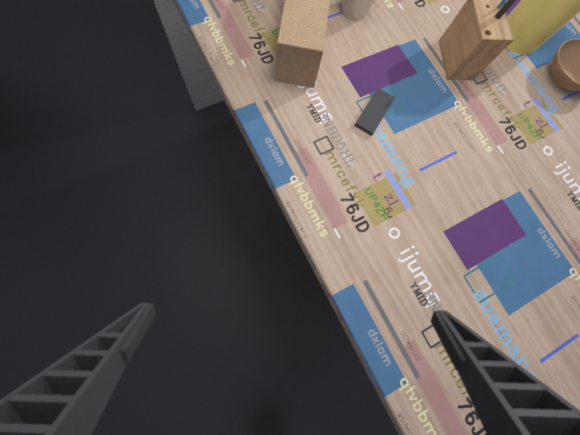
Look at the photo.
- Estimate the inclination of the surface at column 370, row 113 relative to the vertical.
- 90 degrees
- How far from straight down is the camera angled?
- 14 degrees
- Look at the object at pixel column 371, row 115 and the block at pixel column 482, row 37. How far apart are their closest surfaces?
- 99 mm
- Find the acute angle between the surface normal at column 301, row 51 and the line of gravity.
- 89 degrees
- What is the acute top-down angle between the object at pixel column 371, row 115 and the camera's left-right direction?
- 59 degrees
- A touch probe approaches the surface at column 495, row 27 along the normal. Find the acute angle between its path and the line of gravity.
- 0 degrees
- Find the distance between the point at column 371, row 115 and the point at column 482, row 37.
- 163 mm
